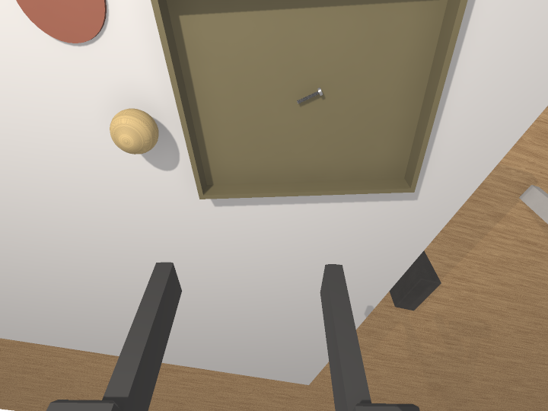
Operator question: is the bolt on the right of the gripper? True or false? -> true
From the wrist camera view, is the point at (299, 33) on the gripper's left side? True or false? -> false
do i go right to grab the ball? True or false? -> false
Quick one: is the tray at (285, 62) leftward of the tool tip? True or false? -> false
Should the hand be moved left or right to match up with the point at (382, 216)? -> right
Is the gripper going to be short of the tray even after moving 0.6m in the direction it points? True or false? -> false
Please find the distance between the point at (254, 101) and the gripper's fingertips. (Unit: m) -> 0.300
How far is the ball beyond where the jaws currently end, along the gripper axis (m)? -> 0.249
